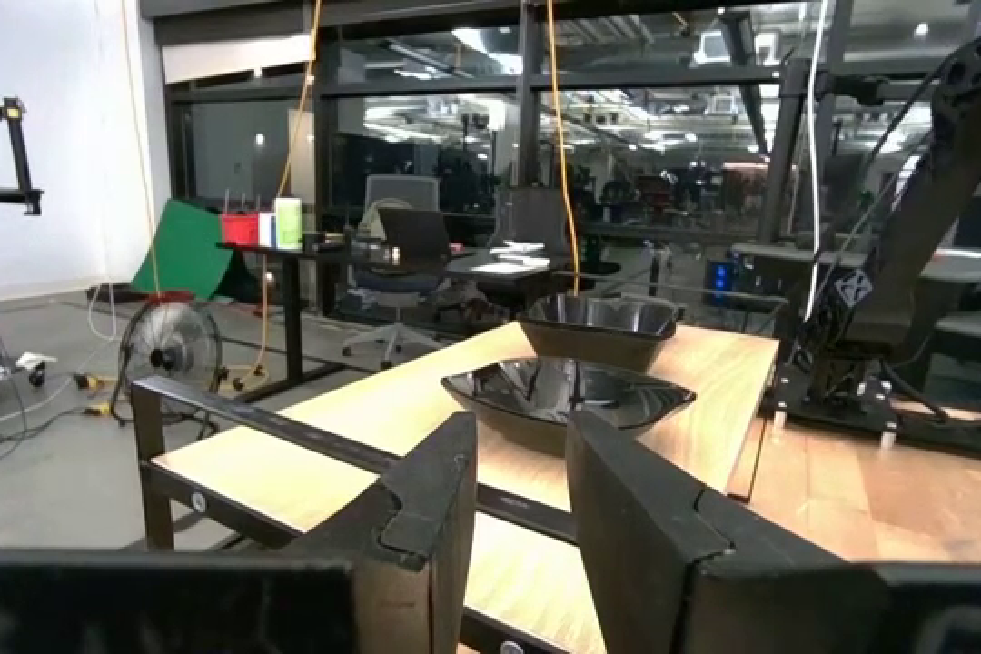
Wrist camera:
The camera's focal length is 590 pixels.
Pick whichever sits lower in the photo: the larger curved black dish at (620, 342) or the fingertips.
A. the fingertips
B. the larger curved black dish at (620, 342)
A.
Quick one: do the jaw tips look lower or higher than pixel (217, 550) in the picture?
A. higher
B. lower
A.
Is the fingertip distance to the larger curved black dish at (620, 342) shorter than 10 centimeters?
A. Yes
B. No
B.
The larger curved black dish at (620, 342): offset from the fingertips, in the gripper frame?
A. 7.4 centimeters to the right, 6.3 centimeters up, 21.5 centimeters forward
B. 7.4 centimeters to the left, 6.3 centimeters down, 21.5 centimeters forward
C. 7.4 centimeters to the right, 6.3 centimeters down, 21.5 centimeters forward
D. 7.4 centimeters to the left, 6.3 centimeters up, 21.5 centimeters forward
C.
